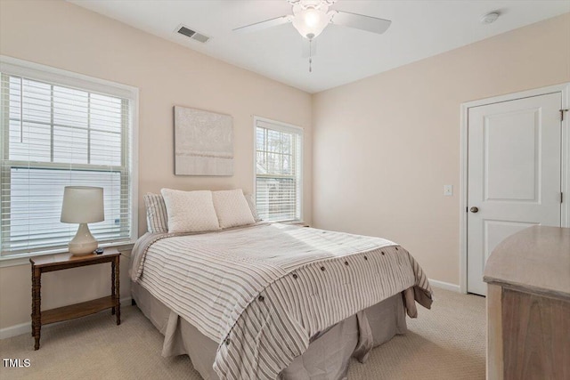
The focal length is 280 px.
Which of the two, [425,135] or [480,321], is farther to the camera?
[425,135]

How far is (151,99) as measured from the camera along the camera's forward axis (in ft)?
9.73

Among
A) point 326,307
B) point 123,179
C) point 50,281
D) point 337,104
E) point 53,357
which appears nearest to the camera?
point 326,307

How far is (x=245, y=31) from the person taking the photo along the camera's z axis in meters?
2.20

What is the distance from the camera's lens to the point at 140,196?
2.89 m

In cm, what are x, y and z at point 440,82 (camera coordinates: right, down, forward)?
(182, -126, 330)

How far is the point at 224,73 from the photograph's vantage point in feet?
11.7

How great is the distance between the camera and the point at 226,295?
145 centimetres

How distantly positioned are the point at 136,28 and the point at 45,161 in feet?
5.08

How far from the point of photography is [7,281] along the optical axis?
87.0 inches

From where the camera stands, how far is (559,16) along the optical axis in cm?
255

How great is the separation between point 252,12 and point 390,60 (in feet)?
6.00

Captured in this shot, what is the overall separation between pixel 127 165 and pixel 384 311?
2.69 meters

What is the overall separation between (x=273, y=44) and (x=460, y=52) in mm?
2079

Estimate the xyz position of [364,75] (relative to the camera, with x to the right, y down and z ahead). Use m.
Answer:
(1.11, -1.60, 3.91)

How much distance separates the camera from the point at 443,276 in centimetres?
330

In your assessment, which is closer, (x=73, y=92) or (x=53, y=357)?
(x=53, y=357)

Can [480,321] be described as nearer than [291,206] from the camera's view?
Yes

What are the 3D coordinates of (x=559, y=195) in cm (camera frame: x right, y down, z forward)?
(253, 5, 259)

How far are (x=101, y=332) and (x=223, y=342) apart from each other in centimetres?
161

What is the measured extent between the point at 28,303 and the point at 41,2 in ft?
8.11

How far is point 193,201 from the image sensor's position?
9.17 feet

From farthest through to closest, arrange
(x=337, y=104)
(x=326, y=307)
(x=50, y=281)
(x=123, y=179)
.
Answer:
(x=337, y=104) → (x=123, y=179) → (x=50, y=281) → (x=326, y=307)
